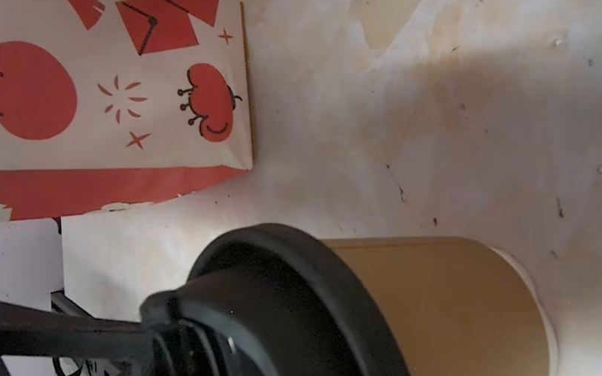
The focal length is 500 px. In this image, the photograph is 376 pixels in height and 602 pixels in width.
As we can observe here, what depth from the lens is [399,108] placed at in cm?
20.6

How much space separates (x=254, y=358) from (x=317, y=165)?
16.0 cm

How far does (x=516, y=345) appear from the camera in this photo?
0.14m

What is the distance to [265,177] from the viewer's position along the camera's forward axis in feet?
0.95

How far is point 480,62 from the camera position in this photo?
0.17 m

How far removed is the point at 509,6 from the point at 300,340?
0.13 m

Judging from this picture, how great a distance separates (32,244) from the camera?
713 millimetres

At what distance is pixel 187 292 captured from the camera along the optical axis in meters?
0.12

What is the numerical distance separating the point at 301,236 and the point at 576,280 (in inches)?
3.73

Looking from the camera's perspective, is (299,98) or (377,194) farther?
(299,98)

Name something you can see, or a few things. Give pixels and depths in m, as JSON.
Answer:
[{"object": "black lid", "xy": [346, 351], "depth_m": 0.099}]

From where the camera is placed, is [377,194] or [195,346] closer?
[195,346]

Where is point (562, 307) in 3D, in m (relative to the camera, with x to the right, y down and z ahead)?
(0.085, 0.036, 0.153)

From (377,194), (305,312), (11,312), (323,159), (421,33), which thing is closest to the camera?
(305,312)

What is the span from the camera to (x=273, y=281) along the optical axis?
0.362 ft

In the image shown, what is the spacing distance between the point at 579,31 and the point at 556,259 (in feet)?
0.22

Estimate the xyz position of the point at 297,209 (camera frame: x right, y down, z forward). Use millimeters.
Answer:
(0, 10, 267)

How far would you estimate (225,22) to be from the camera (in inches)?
11.17
